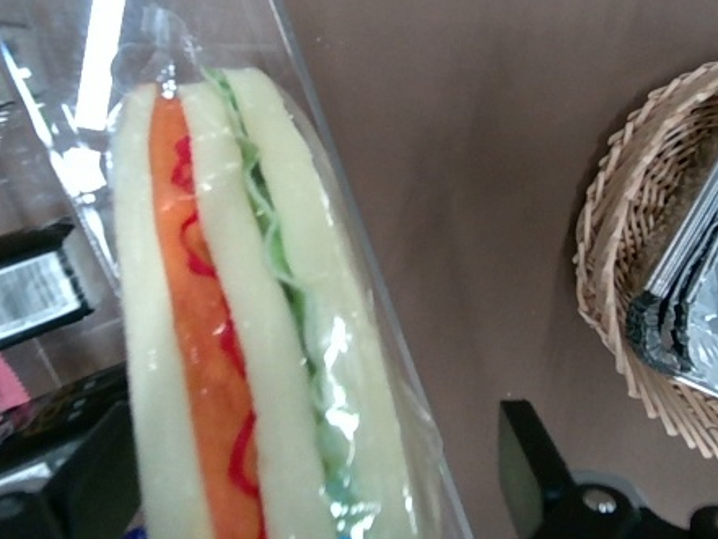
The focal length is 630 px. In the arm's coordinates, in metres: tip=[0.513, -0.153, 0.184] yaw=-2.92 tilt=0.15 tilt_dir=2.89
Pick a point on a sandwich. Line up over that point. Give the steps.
Sandwich: pixel (280, 474)
Going straight down, the gripper lands at: (329, 410)
Offset right in the image ≈ -0.012 m
Offset up in the image ≈ 0.007 m (as if seen from straight overhead; perspective puts the point's pixel below the landing spot)
Image right, in the arm's axes = (cos(yaw), sin(yaw)) = (cos(-2.92), sin(-2.92)) = (-0.976, -0.220)
Image up, in the arm's axes = (-sin(yaw), cos(yaw)) = (0.220, -0.976)
Move = offset right · image right + offset up · image up = -0.012 · (-0.976, -0.220) + 0.007 · (0.220, -0.976) = (0.013, -0.004) m
New position = tip + move = (0.513, -0.153) + (0.013, -0.004) = (0.526, -0.157) m
Length of the move = √(0.013² + (-0.004)²) = 0.014 m
Lined up before moving (within 0.02 m)? 0.014 < 0.02, so yes
